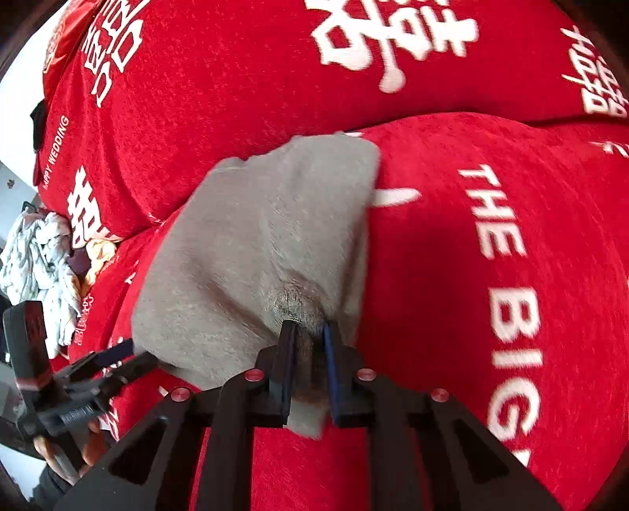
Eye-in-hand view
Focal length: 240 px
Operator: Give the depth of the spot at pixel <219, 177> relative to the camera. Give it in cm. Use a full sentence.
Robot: Along the camera's viewing axis, the spot at pixel <219, 177> is 27.4 centimeters out.
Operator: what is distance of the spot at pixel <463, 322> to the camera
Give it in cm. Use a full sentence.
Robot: The spot at pixel <463, 322> lies at roughly 11.4 centimeters from the camera.
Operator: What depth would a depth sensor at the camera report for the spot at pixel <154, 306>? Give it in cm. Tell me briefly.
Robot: The spot at pixel <154, 306> sits 17.4 centimeters from the camera.
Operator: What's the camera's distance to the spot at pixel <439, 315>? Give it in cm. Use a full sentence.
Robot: The camera is separated from the spot at pixel <439, 315> by 12.3 centimeters.
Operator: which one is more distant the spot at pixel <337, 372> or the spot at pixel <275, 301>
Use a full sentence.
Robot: Of the spot at pixel <337, 372> and the spot at pixel <275, 301>, the one with the larger depth is the spot at pixel <275, 301>.
